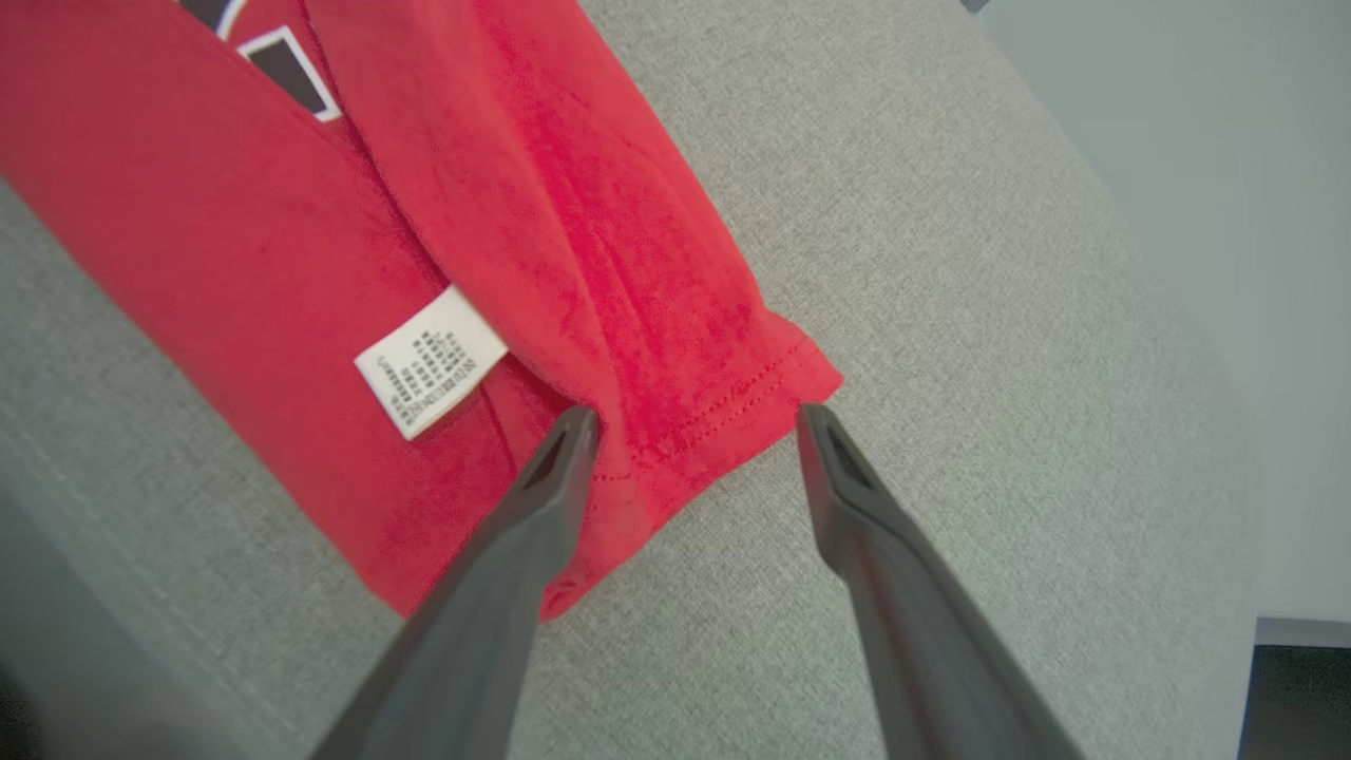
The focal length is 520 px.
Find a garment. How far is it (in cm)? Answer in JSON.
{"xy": [591, 211], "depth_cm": 14.6}
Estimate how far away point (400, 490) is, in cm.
12.3
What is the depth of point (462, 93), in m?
0.129
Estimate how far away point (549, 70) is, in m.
0.150
